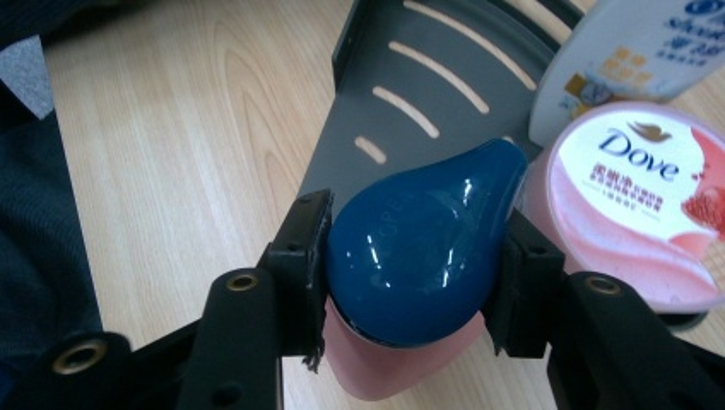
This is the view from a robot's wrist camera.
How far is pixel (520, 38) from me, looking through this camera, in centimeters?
Around 27.1 cm.
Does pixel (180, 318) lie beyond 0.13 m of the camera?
yes
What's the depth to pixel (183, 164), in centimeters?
Maybe 24.4 cm.
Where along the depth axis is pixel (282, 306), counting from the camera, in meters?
I'd estimate 0.077 m.
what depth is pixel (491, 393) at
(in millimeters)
Its depth is about 204 mm.
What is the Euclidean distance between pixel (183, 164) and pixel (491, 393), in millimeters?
Around 233 mm.
